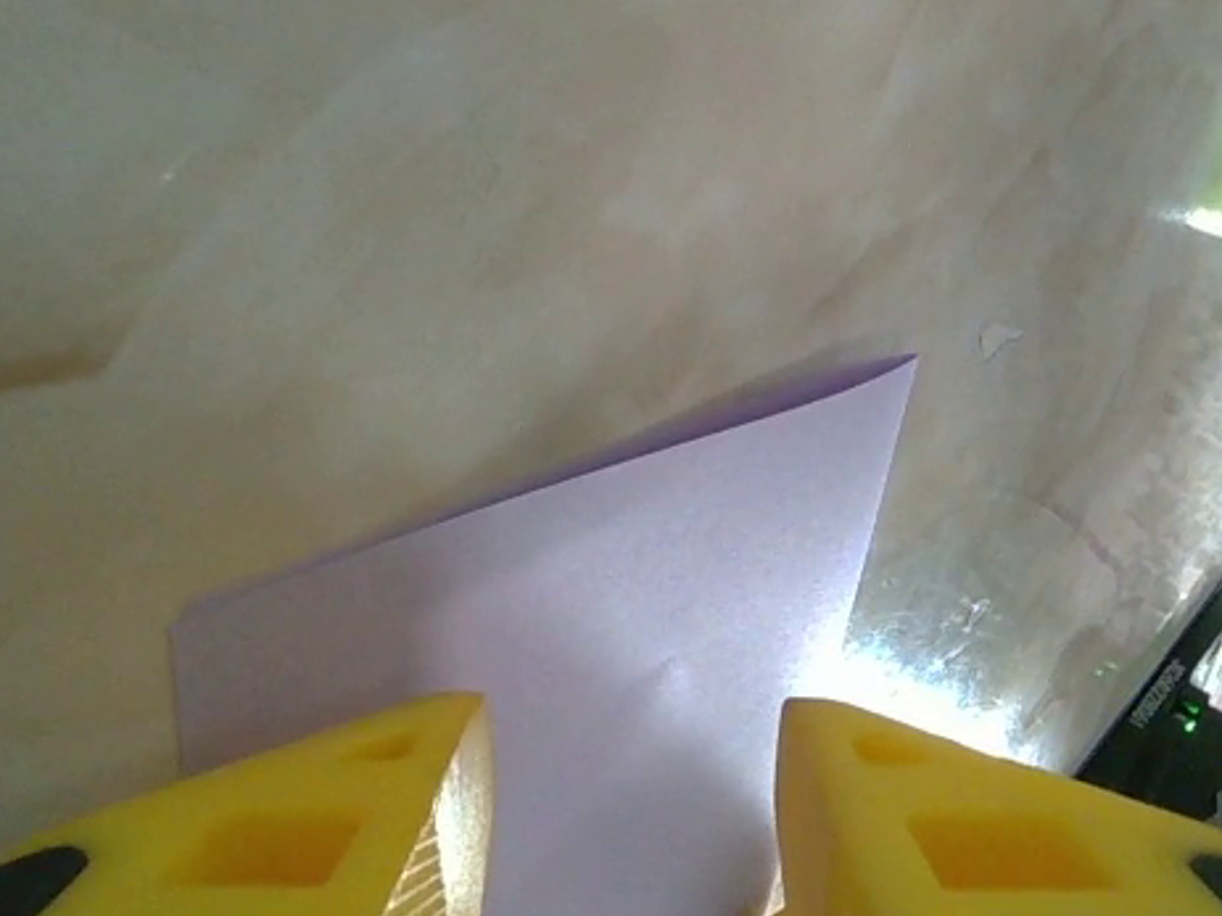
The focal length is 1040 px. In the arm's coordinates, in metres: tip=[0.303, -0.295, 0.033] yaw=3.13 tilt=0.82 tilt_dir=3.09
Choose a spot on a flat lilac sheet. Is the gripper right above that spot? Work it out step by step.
Flat lilac sheet: at (592, 571)
Where the gripper would land: (507, 651)
Offset right in the image ≈ 0.012 m
Offset up in the image ≈ 0.003 m
Image right, in the arm's axes = (cos(yaw), sin(yaw)) = (cos(3.13), sin(3.13)) = (-1.000, 0.012)
Image up, in the arm's axes = (-sin(yaw), cos(yaw)) = (-0.012, -1.000)
Move = offset right × image right + offset up × image up = 0.012 × (-1.000, 0.012) + 0.003 × (-0.012, -1.000) = (-0.012, -0.003) m
New position = tip + move = (0.303, -0.295) + (-0.012, -0.003) = (0.291, -0.298) m
Length of the move = √((-0.012)² + (-0.003)²) = 0.012 m
Lined up (within 0.02 m)? 0.012 < 0.02, so yes
